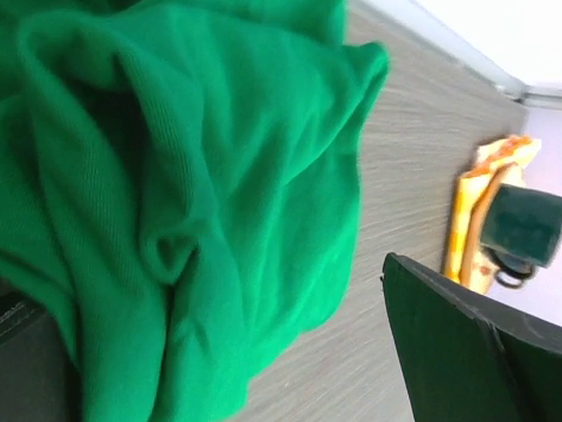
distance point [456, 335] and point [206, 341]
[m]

0.062

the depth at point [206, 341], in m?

0.124

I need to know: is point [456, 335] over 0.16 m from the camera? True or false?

False

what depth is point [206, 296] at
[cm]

12.1

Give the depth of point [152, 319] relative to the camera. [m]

0.112

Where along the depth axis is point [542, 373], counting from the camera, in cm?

7.0

